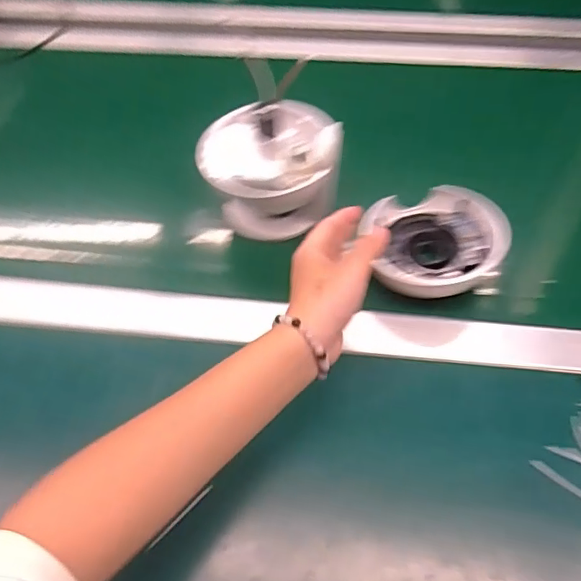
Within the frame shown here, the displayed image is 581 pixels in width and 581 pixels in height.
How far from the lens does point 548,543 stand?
12.93 inches

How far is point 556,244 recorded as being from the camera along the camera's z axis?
97.3 centimetres

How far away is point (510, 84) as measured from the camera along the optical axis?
847mm

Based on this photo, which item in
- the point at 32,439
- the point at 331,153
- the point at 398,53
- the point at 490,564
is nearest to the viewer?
the point at 490,564

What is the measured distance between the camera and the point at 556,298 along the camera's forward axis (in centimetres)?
99.6

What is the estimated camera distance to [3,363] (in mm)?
429

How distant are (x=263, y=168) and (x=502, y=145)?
60.9 centimetres

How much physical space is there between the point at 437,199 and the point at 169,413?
0.323 m

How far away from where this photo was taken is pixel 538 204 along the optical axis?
0.956 meters

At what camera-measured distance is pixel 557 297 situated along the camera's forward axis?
99.5 cm

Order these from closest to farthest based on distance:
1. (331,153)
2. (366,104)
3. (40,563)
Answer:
(40,563), (331,153), (366,104)

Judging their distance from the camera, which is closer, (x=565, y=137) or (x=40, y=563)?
(x=40, y=563)

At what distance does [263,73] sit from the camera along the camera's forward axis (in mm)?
494

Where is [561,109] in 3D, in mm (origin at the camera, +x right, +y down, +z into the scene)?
(435, -291, 825)

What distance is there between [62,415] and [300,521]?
0.680 ft

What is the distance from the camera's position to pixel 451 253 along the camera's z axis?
1.509 feet

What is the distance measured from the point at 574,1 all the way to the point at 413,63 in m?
0.370

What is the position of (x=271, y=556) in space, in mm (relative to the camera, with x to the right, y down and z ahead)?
(-13, 175, 334)

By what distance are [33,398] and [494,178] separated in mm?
849

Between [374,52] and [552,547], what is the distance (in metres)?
0.752

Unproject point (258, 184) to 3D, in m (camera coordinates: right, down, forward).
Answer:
(-0.028, -0.091, 0.450)

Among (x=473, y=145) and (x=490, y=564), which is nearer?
(x=490, y=564)

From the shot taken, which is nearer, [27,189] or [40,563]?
[40,563]
